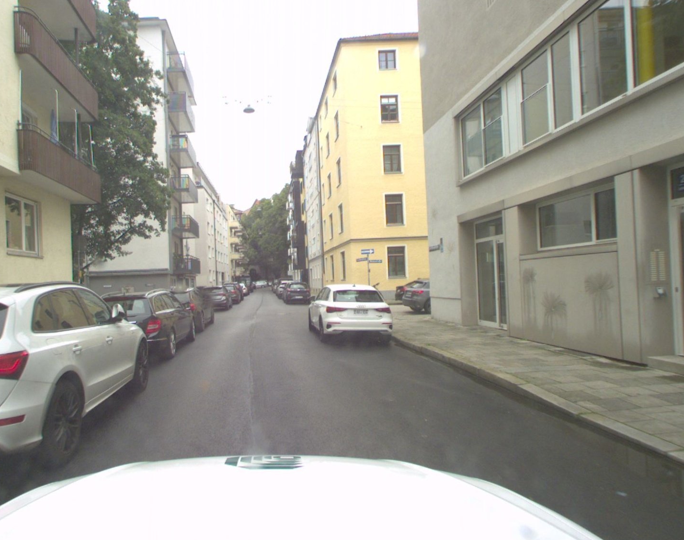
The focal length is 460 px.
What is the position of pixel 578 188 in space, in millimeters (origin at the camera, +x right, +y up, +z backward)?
(4078, 1428, -9288)

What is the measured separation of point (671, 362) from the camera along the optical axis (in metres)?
7.28

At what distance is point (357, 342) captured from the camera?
1172 cm

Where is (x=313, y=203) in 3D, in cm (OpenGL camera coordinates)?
(-331, 682, -4857)

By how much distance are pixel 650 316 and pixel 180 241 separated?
105 ft

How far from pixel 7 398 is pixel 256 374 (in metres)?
4.51

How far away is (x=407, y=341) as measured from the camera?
1140 centimetres

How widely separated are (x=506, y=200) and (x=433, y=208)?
482cm

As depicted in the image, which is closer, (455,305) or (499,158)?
(499,158)

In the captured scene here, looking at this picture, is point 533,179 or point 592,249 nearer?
point 592,249

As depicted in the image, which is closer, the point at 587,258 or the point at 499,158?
the point at 587,258

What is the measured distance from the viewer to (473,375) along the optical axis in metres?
8.08

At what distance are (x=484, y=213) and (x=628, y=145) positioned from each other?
4.32 m

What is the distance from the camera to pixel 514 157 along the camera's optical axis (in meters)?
10.9

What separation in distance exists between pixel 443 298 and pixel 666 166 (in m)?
8.19

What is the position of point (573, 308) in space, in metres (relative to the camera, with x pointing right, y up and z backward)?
(3.95, -0.69, -9.12)

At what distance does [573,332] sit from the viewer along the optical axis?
361 inches

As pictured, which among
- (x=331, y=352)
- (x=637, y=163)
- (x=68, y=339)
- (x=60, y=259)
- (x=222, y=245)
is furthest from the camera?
(x=222, y=245)

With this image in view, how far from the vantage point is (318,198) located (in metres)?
45.4

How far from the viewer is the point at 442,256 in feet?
50.3

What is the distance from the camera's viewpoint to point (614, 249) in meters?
8.17

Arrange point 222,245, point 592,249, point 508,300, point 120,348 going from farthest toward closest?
point 222,245
point 508,300
point 592,249
point 120,348

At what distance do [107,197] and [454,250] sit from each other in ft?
39.6
